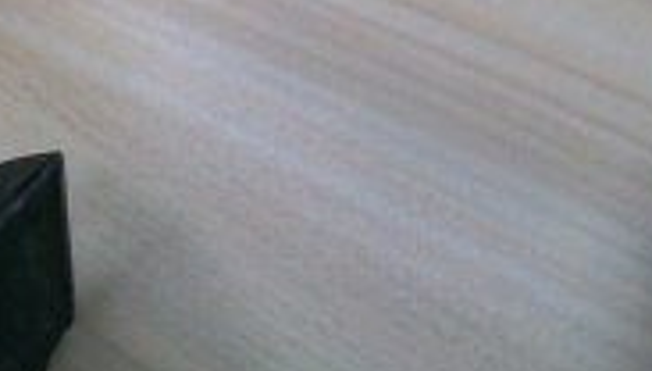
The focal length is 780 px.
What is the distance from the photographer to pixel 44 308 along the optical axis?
0.080 meters

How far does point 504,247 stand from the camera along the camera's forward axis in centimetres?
10.8

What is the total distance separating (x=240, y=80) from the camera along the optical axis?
0.118m

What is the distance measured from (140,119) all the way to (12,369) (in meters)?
0.050

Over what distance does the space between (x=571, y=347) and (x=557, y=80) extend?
4.1 cm

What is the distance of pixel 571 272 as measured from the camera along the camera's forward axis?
10.6 cm

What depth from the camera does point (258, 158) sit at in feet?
0.371

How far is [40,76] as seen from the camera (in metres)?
0.118

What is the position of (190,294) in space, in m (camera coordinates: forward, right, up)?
(0.105, -0.018, -0.014)

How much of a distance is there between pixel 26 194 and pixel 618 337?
0.247 feet

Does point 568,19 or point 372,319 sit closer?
point 372,319

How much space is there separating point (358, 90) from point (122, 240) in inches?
1.61

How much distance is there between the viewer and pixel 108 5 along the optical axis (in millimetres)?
124

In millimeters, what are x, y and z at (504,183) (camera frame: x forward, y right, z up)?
(112, 26, 0)

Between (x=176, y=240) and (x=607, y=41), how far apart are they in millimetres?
74

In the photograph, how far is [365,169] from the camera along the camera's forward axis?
0.112m

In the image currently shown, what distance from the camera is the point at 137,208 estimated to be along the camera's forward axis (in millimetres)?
109

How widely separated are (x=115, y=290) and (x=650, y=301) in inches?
2.82

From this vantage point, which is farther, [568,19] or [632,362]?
[568,19]

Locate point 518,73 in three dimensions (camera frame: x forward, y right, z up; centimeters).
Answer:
(12.0, 3.0, 1.8)
